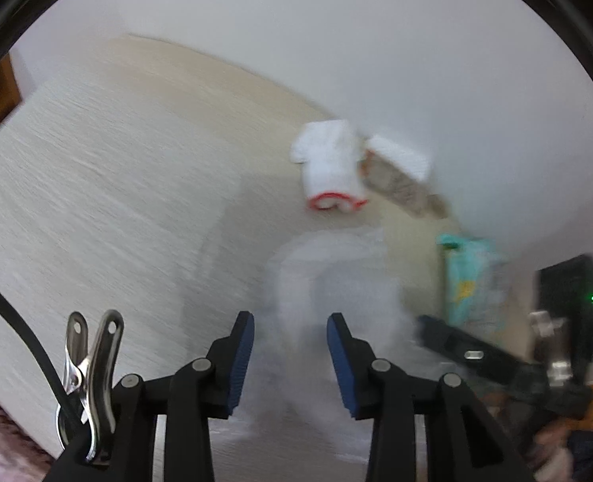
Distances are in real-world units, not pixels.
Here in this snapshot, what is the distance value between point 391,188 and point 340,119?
0.322 ft

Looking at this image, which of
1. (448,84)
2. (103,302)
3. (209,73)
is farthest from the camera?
(209,73)

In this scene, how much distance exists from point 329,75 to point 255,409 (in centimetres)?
30.0

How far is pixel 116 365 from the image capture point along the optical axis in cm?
10.1

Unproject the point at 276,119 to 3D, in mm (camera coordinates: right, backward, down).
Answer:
(-19, -214, -117)

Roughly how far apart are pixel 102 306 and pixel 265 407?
0.12m

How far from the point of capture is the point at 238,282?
0.497 ft

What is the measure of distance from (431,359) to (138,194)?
28.8 cm

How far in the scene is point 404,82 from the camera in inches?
7.24

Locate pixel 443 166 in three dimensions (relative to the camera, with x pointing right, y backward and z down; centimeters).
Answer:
(17.3, -23.9, -9.0)

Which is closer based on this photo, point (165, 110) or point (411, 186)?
point (165, 110)

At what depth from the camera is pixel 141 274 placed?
0.417ft

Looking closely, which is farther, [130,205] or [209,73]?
[209,73]

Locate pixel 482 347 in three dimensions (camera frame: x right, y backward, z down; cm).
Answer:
(11.1, -10.2, 6.1)

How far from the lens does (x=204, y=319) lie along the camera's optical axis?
0.14 meters

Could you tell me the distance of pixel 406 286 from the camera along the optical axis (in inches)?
8.32

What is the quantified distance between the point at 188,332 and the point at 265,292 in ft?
0.18

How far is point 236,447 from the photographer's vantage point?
0.362 feet

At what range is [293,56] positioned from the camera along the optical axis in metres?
0.20

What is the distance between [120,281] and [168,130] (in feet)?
0.41

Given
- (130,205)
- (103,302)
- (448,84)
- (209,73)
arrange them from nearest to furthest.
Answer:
(103,302), (130,205), (448,84), (209,73)

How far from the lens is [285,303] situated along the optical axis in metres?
0.16

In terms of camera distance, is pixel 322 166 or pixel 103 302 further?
pixel 322 166
